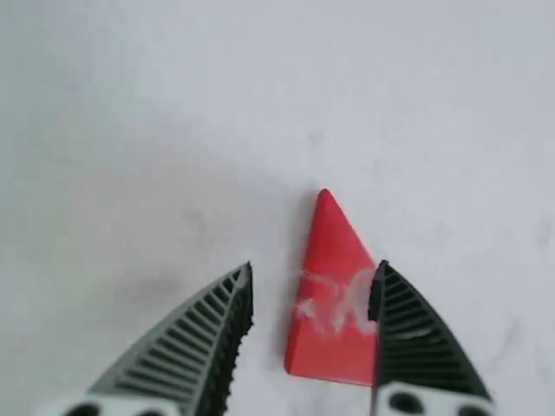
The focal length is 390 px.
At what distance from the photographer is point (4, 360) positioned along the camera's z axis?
0.125 meters

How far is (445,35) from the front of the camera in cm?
16.6

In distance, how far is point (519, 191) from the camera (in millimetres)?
168

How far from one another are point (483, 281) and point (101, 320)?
147 mm

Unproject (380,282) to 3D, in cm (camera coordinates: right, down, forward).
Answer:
(3.0, 2.2, 11.5)

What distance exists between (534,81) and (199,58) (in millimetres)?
146

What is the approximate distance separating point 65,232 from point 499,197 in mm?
169

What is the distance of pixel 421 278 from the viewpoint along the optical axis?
0.156 m

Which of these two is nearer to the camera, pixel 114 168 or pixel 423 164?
pixel 114 168

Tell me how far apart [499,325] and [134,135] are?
161 millimetres

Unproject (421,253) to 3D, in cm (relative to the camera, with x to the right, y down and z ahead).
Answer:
(5.8, 1.8, 15.7)

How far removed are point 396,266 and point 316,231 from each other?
1.47 inches

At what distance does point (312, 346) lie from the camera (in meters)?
0.139

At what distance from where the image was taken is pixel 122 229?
13.5cm

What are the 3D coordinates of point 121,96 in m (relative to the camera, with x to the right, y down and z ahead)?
(-0.055, -0.039, 0.138)

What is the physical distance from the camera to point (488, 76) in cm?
16.9

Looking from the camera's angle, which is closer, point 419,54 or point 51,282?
point 51,282

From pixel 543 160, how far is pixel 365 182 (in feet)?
0.276

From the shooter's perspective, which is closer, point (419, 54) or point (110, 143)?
point (110, 143)

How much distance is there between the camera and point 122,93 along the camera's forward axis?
13.8 cm

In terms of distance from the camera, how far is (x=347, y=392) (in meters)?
0.147
